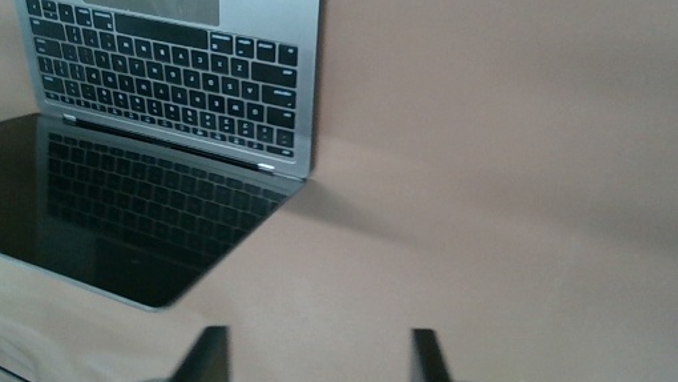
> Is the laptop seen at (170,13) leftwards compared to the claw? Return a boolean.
true
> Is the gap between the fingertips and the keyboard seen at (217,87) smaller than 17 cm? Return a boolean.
false
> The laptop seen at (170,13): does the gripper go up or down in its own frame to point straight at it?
up
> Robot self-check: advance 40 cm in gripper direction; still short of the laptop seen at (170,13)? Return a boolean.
false
